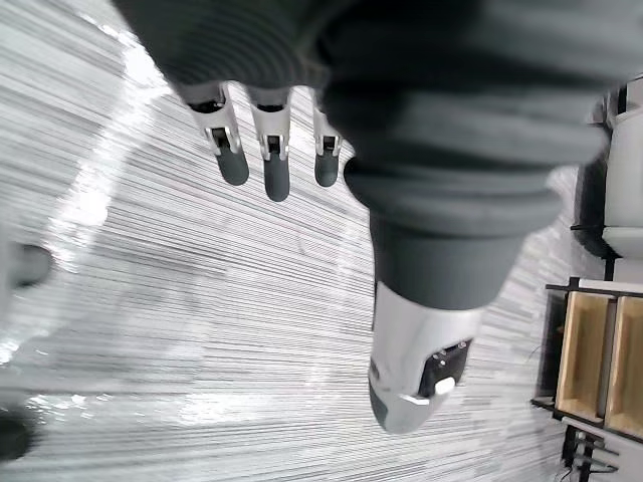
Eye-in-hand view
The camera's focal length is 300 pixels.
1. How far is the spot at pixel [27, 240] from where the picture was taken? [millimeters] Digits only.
428
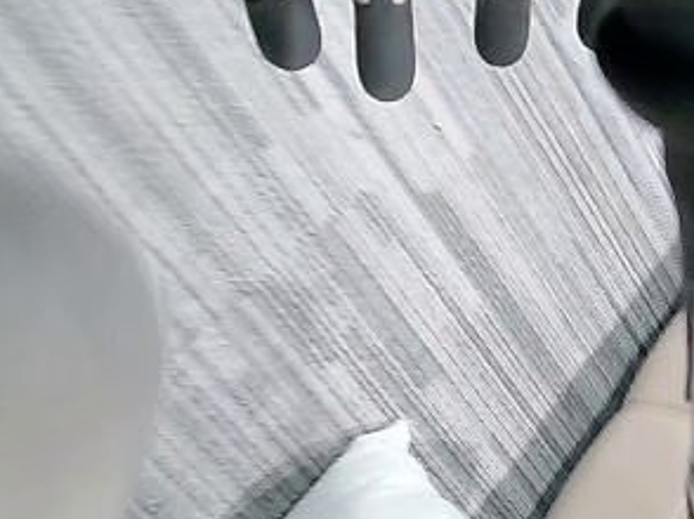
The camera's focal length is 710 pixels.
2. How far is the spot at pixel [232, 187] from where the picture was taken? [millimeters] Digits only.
617
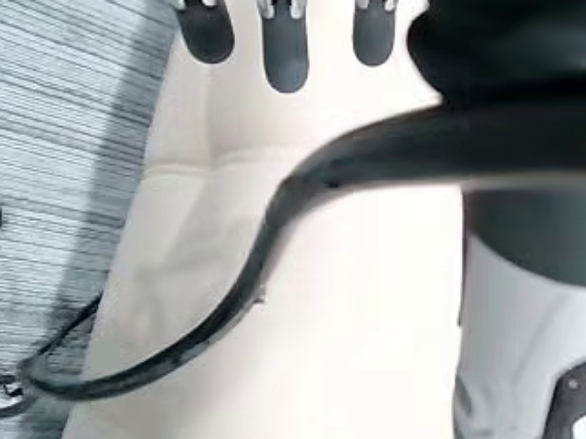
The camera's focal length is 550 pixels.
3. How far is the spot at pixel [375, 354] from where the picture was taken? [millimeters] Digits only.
262
